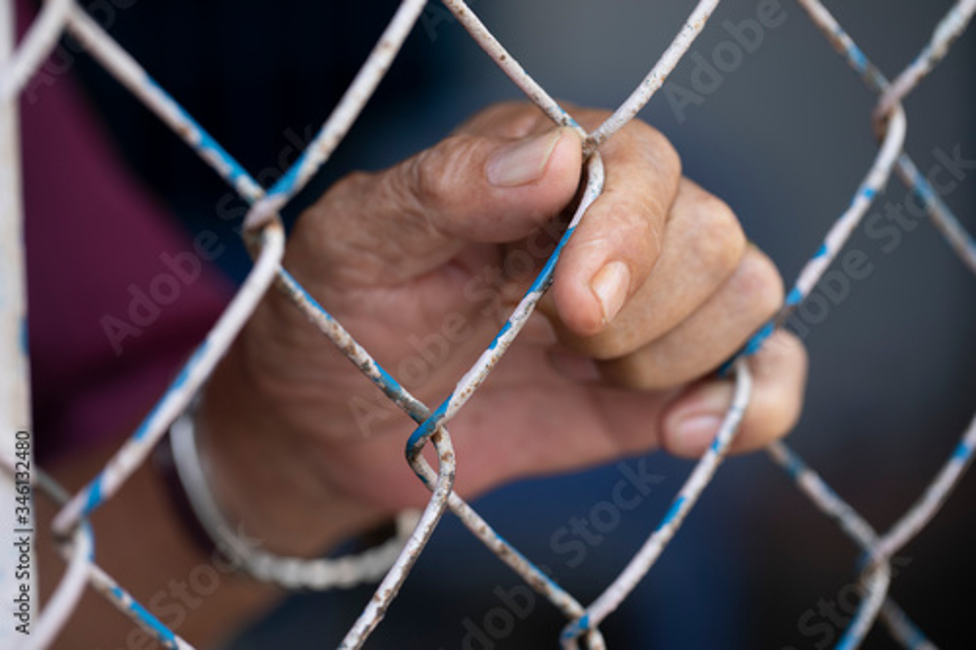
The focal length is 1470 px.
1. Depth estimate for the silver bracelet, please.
34.0 cm.
